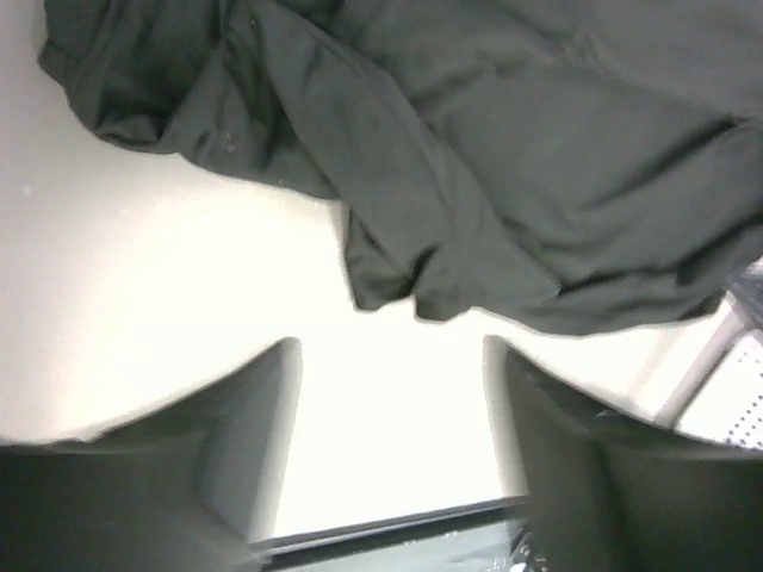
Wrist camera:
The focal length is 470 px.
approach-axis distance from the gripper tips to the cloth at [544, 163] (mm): 154
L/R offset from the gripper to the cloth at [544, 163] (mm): right by 91
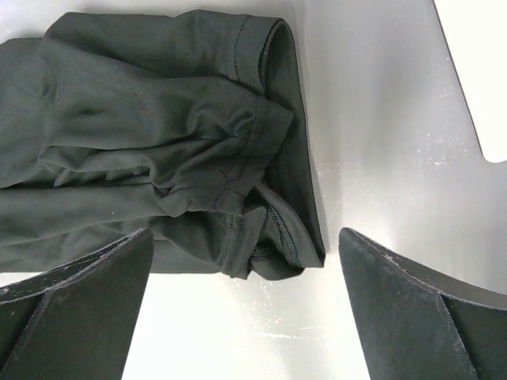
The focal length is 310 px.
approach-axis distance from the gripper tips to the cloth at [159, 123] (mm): 65
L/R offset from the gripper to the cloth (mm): left by 50
